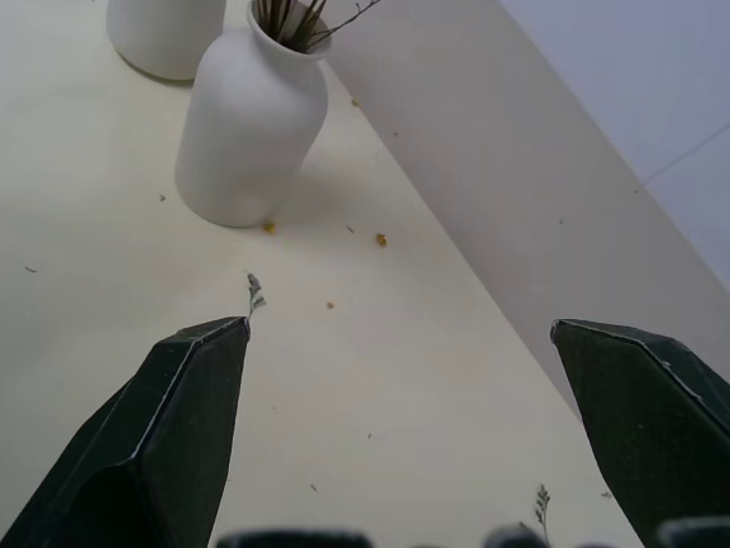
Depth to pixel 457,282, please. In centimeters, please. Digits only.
47.7
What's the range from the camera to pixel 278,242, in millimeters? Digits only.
384
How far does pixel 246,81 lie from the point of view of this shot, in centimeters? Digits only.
26.9
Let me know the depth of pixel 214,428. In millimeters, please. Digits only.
81
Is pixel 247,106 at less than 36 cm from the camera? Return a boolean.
True
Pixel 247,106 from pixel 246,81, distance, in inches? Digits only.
0.5
